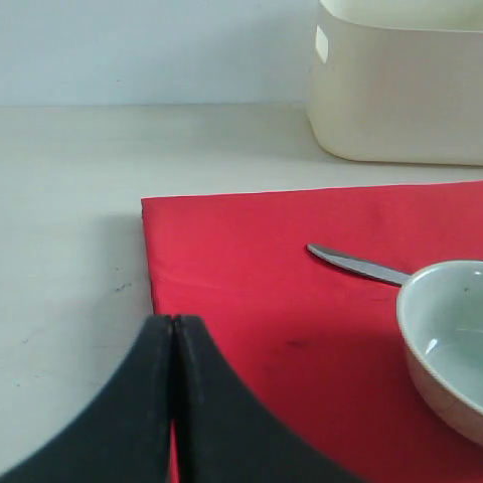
[INFO] jaw tips to the knife forward along the approach axis: 22.6 cm
[INFO] sideways alignment to the bowl located at (x=447, y=301): right 16.6 cm
[INFO] gap fingertips the red cloth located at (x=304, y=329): 22.5 cm
[INFO] the knife sideways distance from gripper: right 14.2 cm
